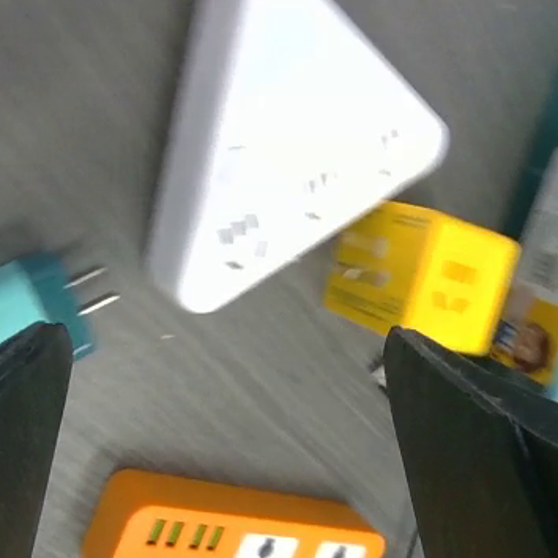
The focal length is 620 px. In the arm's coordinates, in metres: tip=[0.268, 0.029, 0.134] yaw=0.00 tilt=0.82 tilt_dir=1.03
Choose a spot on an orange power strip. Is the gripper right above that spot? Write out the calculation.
Orange power strip: at (182, 544)
Spot straight below the gripper: (84, 254)
Gap right in the picture: about 0.029 m
Gap up in the picture: about -0.128 m
Picture right, in the arm's axes = (cos(yaw), sin(yaw)) = (cos(0.00), sin(0.00)) = (1.000, 0.000)
Picture up, in the arm's axes = (-sin(yaw), cos(yaw)) = (0.000, 1.000)
Move = gap right * picture right + gap up * picture up = 0.029 * (1.000, 0.000) + (-0.128) * (0.000, 1.000) = (0.029, -0.128) m
Target = tip + move = (0.268, 0.029) + (0.029, -0.128) = (0.297, -0.099) m
Distance to move = sqrt(0.029^2 + (-0.128)^2) = 0.131 m
Lined up (within 0.02 m)? 0.131 >= 0.02, so no
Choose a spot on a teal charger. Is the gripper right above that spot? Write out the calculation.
Teal charger: at (24, 292)
Spot straight below the gripper: (84, 254)
Gap right in the picture: about -0.029 m
Gap up in the picture: about -0.008 m
Picture right, in the arm's axes = (cos(yaw), sin(yaw)) = (cos(0.00), sin(0.00)) = (1.000, 0.000)
Picture up, in the arm's axes = (-sin(yaw), cos(yaw)) = (0.000, 1.000)
Move = gap right * picture right + gap up * picture up = -0.029 * (1.000, 0.000) + (-0.008) * (0.000, 1.000) = (-0.029, -0.008) m
Target = tip + move = (0.268, 0.029) + (-0.029, -0.008) = (0.239, 0.021) m
Distance to move = sqrt((-0.029)^2 + (-0.008)^2) = 0.030 m
Lined up (within 0.02 m)? 0.030 >= 0.02, so no
